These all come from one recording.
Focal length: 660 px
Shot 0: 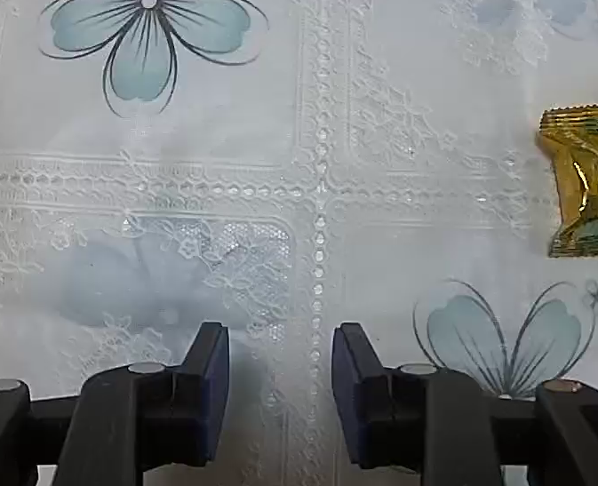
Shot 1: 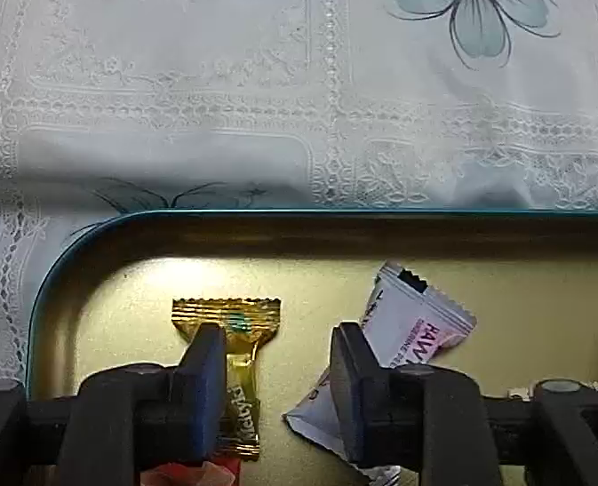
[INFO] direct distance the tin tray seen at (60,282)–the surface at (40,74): 9.0 cm
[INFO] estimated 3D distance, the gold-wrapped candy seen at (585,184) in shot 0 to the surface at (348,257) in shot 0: 8.1 cm
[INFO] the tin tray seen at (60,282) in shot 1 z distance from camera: 19.9 cm
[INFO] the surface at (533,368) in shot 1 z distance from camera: 22.5 cm
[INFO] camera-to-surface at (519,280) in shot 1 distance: 23.1 cm
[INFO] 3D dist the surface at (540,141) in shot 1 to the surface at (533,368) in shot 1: 8.9 cm
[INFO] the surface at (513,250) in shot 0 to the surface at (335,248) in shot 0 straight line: 5.9 cm
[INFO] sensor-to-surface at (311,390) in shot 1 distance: 21.0 cm
